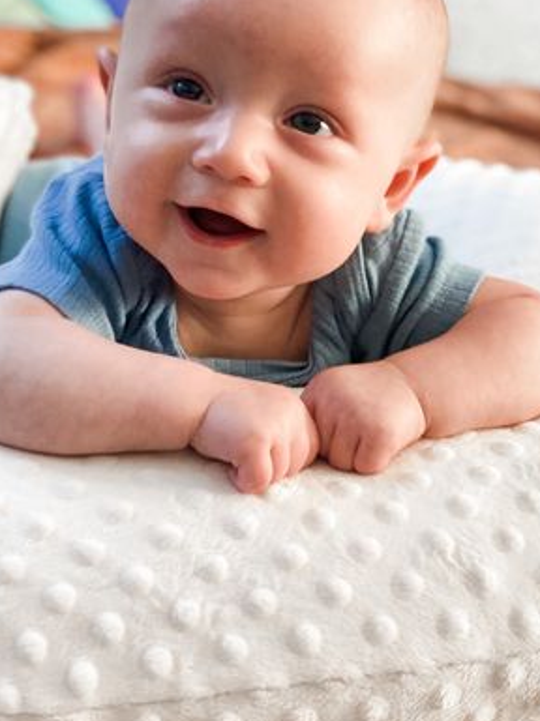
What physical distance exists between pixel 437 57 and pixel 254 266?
168 mm

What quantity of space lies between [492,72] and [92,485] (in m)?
1.38

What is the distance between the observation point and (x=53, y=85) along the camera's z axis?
1610mm

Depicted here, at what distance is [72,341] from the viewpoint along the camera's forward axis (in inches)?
35.0

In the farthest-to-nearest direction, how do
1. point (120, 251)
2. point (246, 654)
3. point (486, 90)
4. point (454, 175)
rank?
point (486, 90) > point (454, 175) > point (120, 251) > point (246, 654)

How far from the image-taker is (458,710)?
84cm

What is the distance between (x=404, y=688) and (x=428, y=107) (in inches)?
13.4

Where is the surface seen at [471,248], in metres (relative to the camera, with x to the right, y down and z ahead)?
(0.15, -0.08, 1.15)

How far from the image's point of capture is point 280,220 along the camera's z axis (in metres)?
0.86

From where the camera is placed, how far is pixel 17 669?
79cm

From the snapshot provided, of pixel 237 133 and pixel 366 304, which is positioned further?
pixel 366 304

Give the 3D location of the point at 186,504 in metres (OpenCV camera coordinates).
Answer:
(-0.04, 0.08, 0.85)

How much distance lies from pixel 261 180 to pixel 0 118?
0.50m

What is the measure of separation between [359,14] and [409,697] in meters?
0.36

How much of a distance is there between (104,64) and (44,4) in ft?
3.32

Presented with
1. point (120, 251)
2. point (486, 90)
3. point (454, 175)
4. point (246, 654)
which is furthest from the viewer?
point (486, 90)

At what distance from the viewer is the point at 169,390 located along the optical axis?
2.87 feet

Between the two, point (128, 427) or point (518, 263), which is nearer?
point (128, 427)

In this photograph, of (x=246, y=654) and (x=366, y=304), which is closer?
(x=246, y=654)

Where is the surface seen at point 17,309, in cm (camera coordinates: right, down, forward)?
(-15, -3, 92)

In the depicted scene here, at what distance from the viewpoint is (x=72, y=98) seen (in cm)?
156

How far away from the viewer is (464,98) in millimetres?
1636

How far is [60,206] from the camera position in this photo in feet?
3.26
